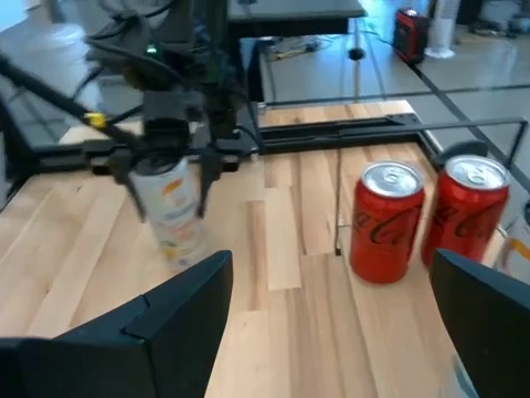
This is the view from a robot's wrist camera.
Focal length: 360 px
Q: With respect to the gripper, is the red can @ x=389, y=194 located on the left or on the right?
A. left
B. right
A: B. right
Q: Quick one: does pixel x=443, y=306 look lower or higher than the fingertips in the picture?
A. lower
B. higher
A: A. lower
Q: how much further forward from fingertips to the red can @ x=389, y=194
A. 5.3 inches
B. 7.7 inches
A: B. 7.7 inches
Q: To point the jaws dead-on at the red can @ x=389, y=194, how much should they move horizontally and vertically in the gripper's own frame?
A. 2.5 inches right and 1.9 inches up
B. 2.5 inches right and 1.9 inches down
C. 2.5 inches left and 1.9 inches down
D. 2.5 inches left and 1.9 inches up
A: B. 2.5 inches right and 1.9 inches down
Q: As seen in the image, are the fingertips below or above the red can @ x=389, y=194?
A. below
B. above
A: A. below
